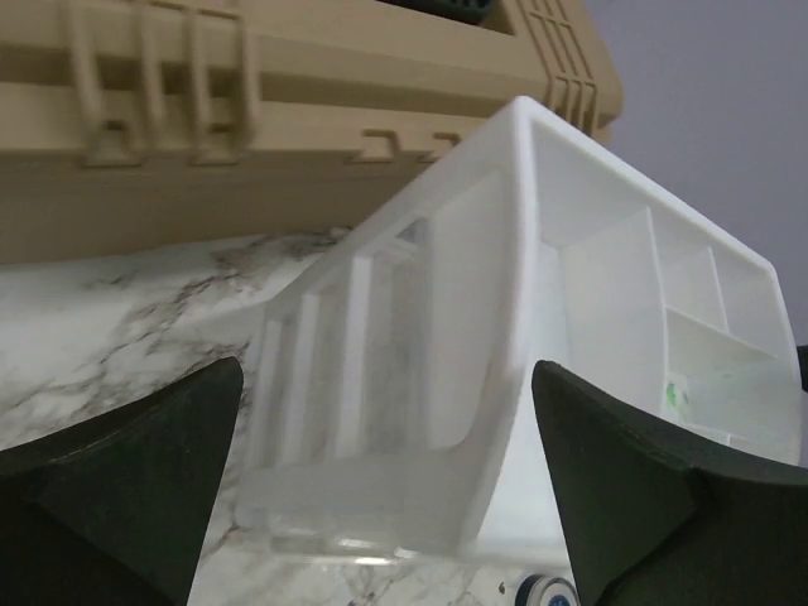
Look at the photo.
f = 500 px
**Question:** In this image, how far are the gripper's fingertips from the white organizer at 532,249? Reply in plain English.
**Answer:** Straight-line range from the fingertips to the white organizer at 532,249: 66 millimeters.

